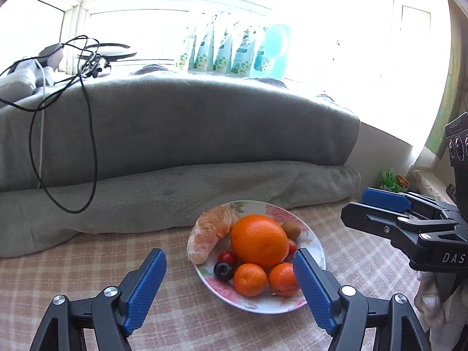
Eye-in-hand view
The flowered plate @ (266, 303) and the small dark fruit @ (223, 271) sit about 6.0 cm from each other.
Of the peeled citrus segment @ (214, 224) and the flowered plate, the camera is farther from the peeled citrus segment.
From the image, the width of the peeled citrus segment @ (214, 224) is estimated at 3.5 cm.
